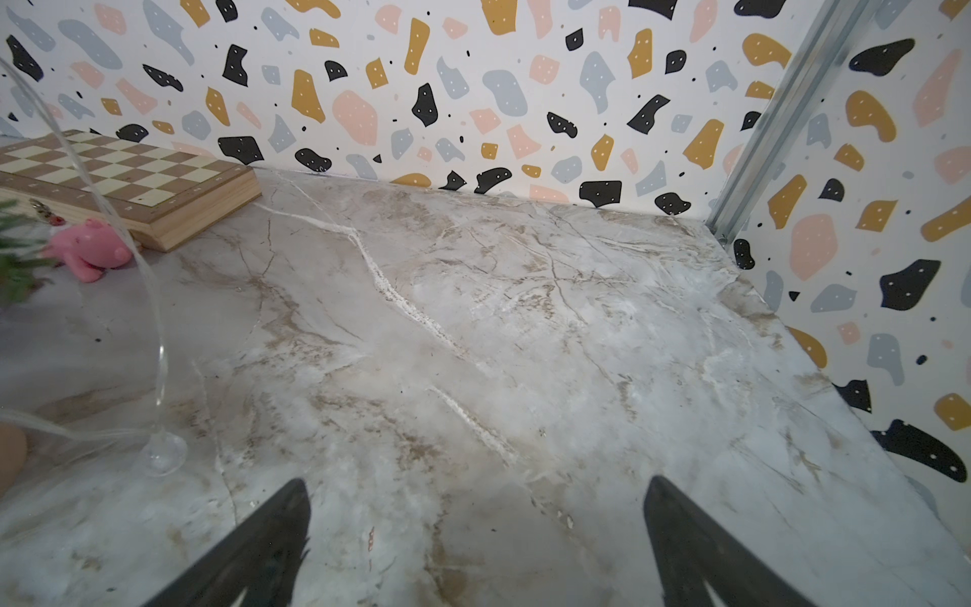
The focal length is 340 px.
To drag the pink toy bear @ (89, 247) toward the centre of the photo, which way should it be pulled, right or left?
right
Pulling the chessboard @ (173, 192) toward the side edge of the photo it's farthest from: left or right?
right
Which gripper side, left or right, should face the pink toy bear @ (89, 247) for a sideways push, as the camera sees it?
left
